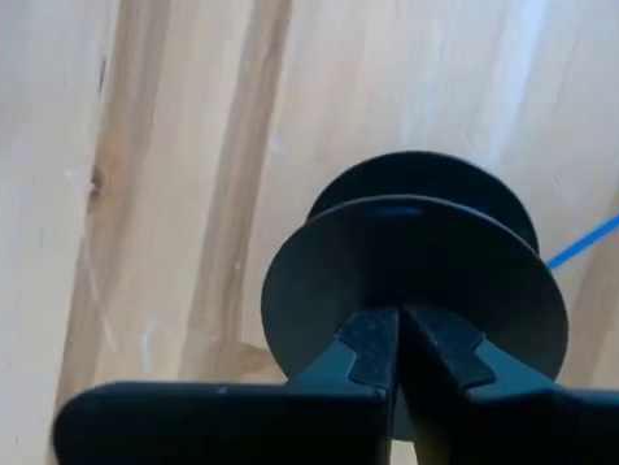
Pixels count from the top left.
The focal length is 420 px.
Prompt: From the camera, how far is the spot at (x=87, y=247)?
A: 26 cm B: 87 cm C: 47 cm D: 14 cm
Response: D: 14 cm

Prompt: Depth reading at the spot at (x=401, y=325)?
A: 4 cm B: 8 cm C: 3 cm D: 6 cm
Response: B: 8 cm

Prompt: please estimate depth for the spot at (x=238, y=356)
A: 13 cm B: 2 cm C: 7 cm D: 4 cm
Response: A: 13 cm

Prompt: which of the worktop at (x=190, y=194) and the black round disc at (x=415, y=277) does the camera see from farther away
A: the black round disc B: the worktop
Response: B: the worktop

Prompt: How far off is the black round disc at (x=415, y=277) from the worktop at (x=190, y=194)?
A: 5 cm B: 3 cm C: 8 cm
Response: C: 8 cm

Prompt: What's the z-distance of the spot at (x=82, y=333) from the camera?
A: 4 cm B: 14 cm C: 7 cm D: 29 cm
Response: B: 14 cm

